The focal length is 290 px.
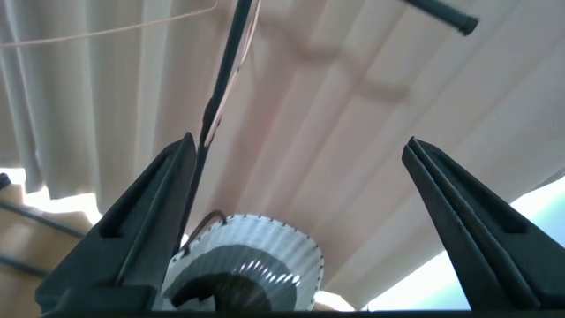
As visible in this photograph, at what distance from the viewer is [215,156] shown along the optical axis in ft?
3.04

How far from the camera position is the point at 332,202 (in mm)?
1038

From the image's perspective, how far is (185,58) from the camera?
0.71 m

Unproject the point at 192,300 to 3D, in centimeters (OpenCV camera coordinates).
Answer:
(-28.6, 45.5, 92.8)

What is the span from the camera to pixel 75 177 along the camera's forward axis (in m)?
1.01

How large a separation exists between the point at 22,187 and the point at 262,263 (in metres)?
0.92

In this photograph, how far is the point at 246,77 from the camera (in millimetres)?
736

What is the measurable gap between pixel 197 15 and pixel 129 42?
176mm

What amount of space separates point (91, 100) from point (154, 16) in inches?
13.67

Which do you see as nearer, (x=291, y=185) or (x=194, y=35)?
(x=194, y=35)

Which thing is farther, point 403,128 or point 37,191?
point 37,191

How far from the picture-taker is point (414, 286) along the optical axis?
992 millimetres

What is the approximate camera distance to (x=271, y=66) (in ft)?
2.33

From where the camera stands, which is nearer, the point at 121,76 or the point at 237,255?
the point at 121,76

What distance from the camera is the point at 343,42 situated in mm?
662

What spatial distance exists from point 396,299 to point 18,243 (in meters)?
1.31

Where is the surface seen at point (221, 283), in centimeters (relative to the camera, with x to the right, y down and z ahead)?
(-20.1, 41.5, 96.3)

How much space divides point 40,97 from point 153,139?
32.1cm

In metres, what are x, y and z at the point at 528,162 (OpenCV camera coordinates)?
(0.684, 0.004, 0.786)

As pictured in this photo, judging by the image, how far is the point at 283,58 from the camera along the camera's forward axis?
0.69m

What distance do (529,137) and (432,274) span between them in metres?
0.50
